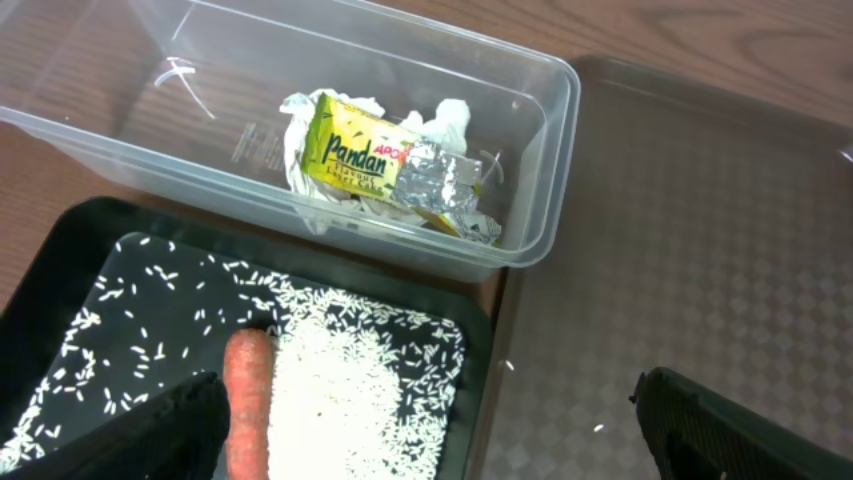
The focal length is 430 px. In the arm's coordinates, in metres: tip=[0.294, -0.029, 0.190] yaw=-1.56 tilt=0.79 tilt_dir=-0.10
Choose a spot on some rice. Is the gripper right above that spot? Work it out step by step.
Rice: pixel (353, 399)
Going straight down, the gripper lands at: (393, 391)
Gap right in the picture ≈ -0.025 m
Gap up in the picture ≈ -0.005 m
Picture right, in the arm's axes = (cos(yaw), sin(yaw)) = (cos(-1.56), sin(-1.56)) = (0.011, -1.000)
Picture up, in the arm's axes = (-sin(yaw), cos(yaw)) = (1.000, 0.011)
Move = gap right * picture right + gap up * picture up = -0.025 * (0.011, -1.000) + (-0.005) * (1.000, 0.011) = (-0.005, 0.025) m
New position = tip + move = (0.294, -0.029) + (-0.005, 0.025) = (0.289, -0.004) m
Length of the move = sqrt((-0.005)^2 + 0.025^2) = 0.025 m
Lined up (within 0.02 m)? 0.025 >= 0.02, so no
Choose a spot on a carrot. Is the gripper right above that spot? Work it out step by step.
Carrot: pixel (247, 399)
Going straight down, the gripper lands at: (393, 391)
Gap right in the picture ≈ -0.085 m
Gap up in the picture ≈ -0.005 m
Picture right, in the arm's axes = (cos(yaw), sin(yaw)) = (cos(-1.56), sin(-1.56)) = (0.011, -1.000)
Picture up, in the arm's axes = (-sin(yaw), cos(yaw)) = (1.000, 0.011)
Move = gap right * picture right + gap up * picture up = -0.085 * (0.011, -1.000) + (-0.005) * (1.000, 0.011) = (-0.006, 0.085) m
New position = tip + move = (0.294, -0.029) + (-0.006, 0.085) = (0.288, 0.056) m
Length of the move = sqrt((-0.006)^2 + 0.085^2) = 0.085 m
Lined up (within 0.02 m)? 0.085 >= 0.02, so no
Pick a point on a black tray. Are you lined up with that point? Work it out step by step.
Black tray: pixel (79, 267)
Going straight down, the gripper lands at: (393, 391)
Gap right in the picture ≈ -0.202 m
Gap up in the picture ≈ 0.072 m
Picture right, in the arm's axes = (cos(yaw), sin(yaw)) = (cos(-1.56), sin(-1.56)) = (0.011, -1.000)
Picture up, in the arm's axes = (-sin(yaw), cos(yaw)) = (1.000, 0.011)
Move = gap right * picture right + gap up * picture up = -0.202 * (0.011, -1.000) + 0.072 * (1.000, 0.011) = (0.070, 0.203) m
New position = tip + move = (0.294, -0.029) + (0.070, 0.203) = (0.364, 0.174) m
Length of the move = sqrt(0.070^2 + 0.203^2) = 0.215 m
Lined up (within 0.02 m)? 0.215 >= 0.02, so no
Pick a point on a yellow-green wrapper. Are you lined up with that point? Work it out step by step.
Yellow-green wrapper: pixel (353, 152)
Going straight down, the gripper lands at: (393, 391)
Gap right in the picture ≈ -0.031 m
Gap up in the picture ≈ 0.144 m
Picture right, in the arm's axes = (cos(yaw), sin(yaw)) = (cos(-1.56), sin(-1.56)) = (0.011, -1.000)
Picture up, in the arm's axes = (-sin(yaw), cos(yaw)) = (1.000, 0.011)
Move = gap right * picture right + gap up * picture up = -0.031 * (0.011, -1.000) + 0.144 * (1.000, 0.011) = (0.144, 0.033) m
New position = tip + move = (0.294, -0.029) + (0.144, 0.033) = (0.438, 0.004) m
Length of the move = sqrt(0.144^2 + 0.033^2) = 0.148 m
Lined up (within 0.02 m)? 0.148 >= 0.02, so no
